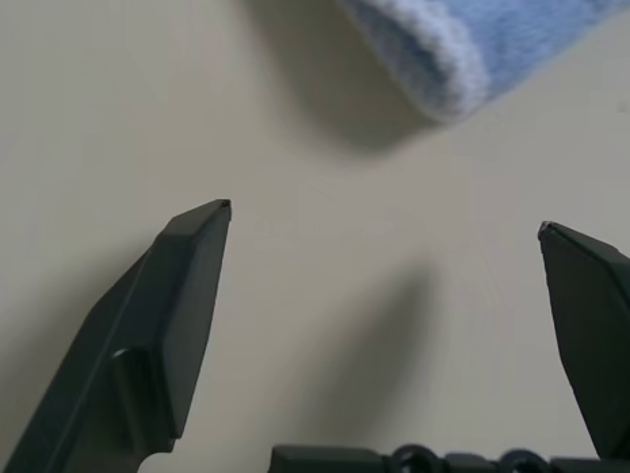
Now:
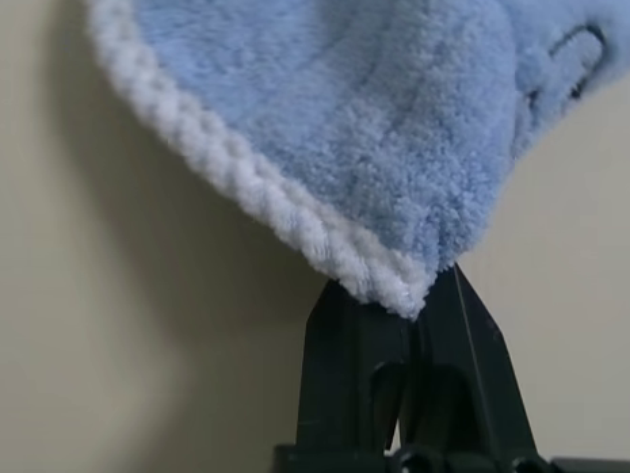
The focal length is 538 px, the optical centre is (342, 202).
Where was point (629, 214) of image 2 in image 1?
out of view
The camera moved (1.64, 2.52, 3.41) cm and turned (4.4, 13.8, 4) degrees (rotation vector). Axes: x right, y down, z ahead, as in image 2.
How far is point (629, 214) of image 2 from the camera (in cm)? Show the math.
Same point in image 1: out of view, so can't triangulate
Estimated depth ≈ 15.0 cm
